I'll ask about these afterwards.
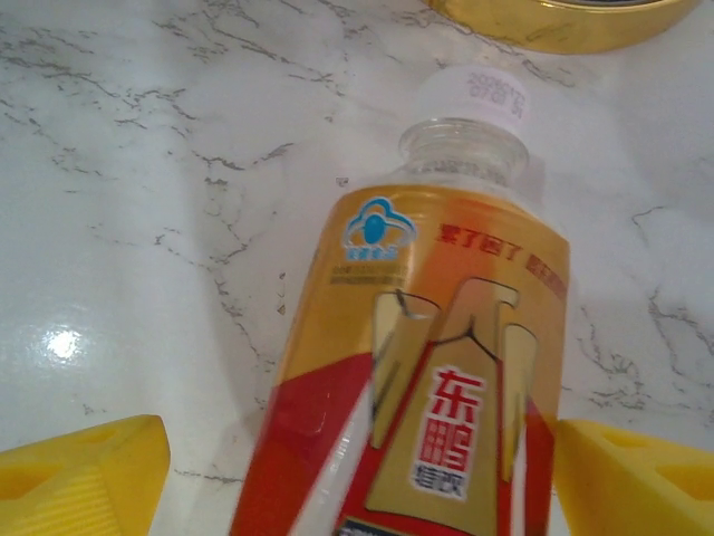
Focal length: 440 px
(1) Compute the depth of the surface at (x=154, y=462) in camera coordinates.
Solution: That's 8.8 centimetres.
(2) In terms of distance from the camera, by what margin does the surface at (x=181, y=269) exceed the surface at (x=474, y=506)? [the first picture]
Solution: The surface at (x=181, y=269) is farther by 6.1 centimetres.
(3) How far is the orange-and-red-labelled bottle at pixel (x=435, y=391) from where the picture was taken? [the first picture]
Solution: It's roughly 7.3 centimetres from the lens.
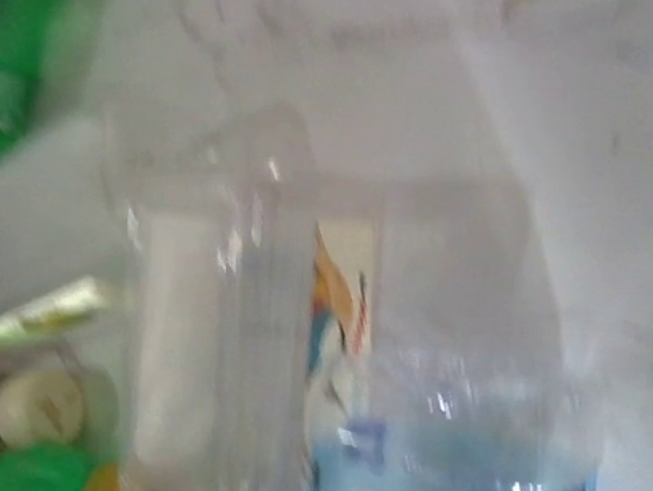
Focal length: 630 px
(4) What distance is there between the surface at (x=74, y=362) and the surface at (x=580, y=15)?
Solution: Just about 22.7 centimetres.
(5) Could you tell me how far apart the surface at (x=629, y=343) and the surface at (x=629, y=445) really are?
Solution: approx 2.5 centimetres
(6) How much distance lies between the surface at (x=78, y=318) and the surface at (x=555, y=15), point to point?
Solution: 18.4 centimetres or so.
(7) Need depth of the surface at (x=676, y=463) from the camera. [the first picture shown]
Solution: Close to 7.0 centimetres.
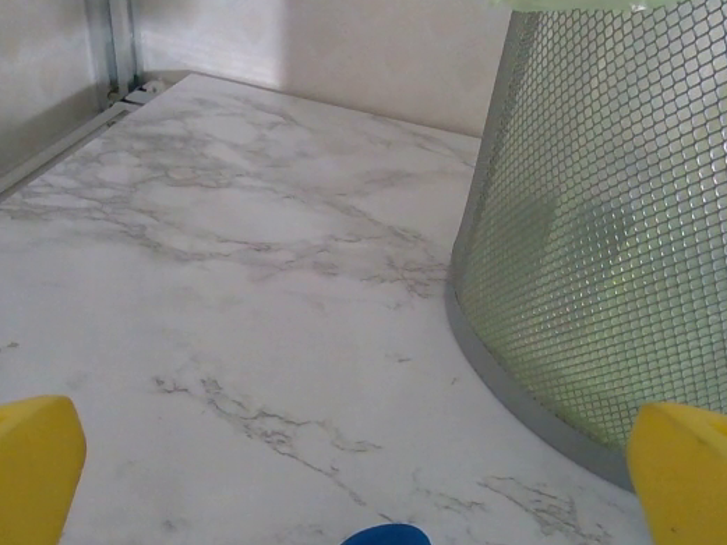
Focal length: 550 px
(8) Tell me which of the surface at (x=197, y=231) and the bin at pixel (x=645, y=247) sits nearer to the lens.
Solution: The bin at pixel (x=645, y=247), I think.
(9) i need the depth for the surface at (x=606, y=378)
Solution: About 21.6 centimetres from the camera.
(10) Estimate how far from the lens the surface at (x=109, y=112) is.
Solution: Estimated at 44.0 centimetres.
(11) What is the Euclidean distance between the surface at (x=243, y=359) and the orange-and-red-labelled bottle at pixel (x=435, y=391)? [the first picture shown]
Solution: That's roughly 7.1 centimetres.
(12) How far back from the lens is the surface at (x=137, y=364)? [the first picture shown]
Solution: It's roughly 12.5 centimetres from the lens.
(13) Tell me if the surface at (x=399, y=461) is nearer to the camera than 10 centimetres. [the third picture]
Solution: no
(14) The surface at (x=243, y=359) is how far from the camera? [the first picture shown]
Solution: I'd estimate 12.7 centimetres.
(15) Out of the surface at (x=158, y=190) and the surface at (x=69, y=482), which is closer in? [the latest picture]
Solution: The surface at (x=69, y=482) is closest.
